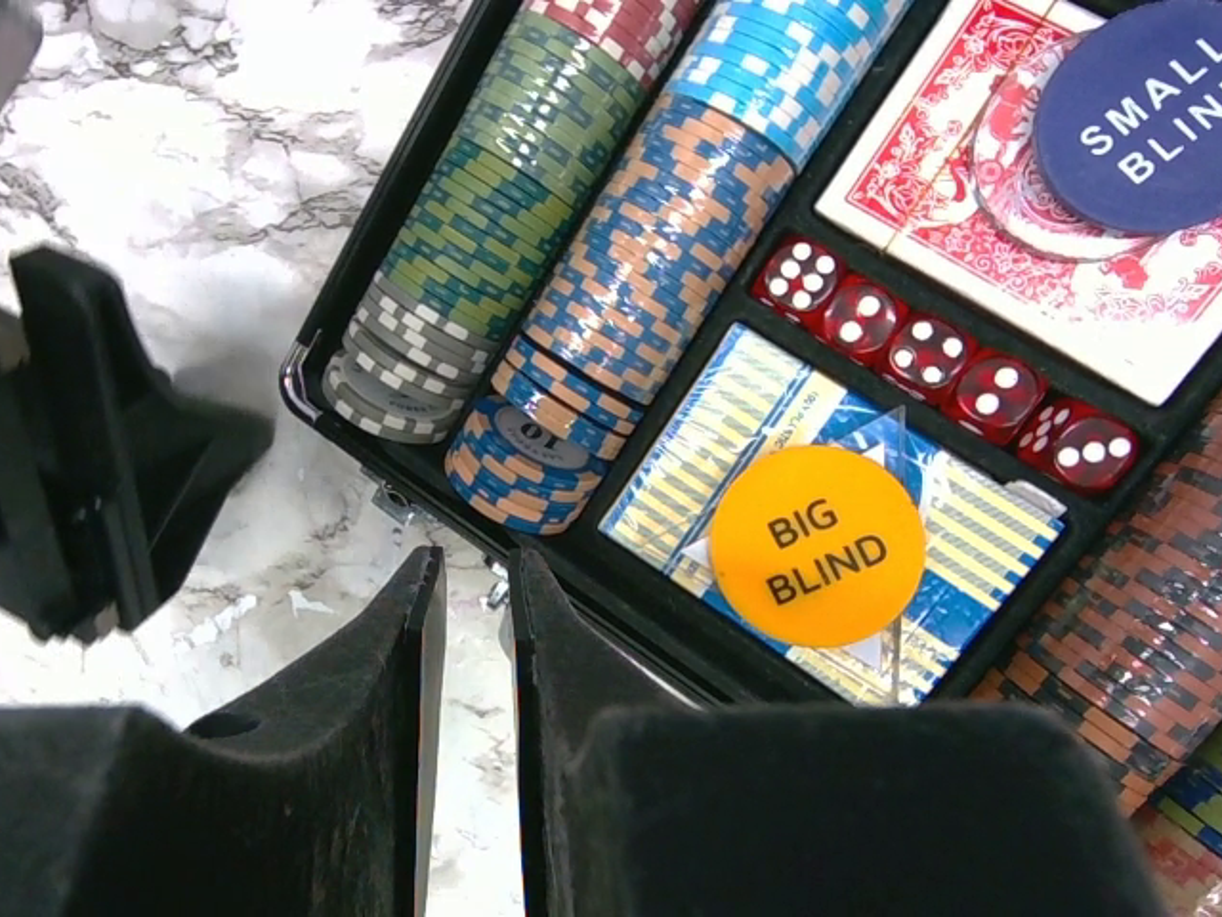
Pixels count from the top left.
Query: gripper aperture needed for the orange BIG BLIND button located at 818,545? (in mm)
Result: 48 mm wide.
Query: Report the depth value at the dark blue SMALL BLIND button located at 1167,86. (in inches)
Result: The depth is 6.8 in.
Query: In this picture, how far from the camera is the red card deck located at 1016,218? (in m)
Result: It's about 0.189 m away.
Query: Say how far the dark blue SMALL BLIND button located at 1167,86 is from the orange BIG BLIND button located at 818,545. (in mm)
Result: My estimate is 121 mm.
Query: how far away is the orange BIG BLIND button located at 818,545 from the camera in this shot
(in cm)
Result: The depth is 19.6 cm.
